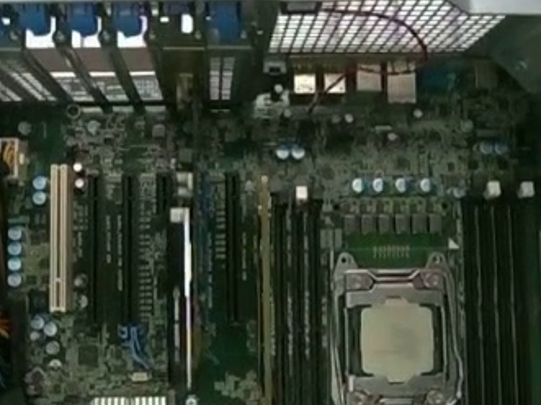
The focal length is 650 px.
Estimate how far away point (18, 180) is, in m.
0.381
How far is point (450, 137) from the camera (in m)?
0.399
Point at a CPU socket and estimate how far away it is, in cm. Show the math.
Location: (396, 353)
Endpoints: (332, 340), (458, 340)
Size in pixels = 458 - 332 = 126 px
Real size ≈ 7.6 cm
Distance = focal length * real size / size in pixels = 650 * 7.6 / 126 = 39.2 cm
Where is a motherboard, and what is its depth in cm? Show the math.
Location: (283, 281)
Endpoints: (27, 315), (537, 291)
Size in pixels = sqrt((537 - 27)^2 + (315 - 291)^2) = 511 px
Real size ≈ 30.6 cm
Distance = focal length * real size / size in pixels = 650 * 30.6 / 511 = 38.9 cm
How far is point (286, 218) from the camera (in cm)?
38.9
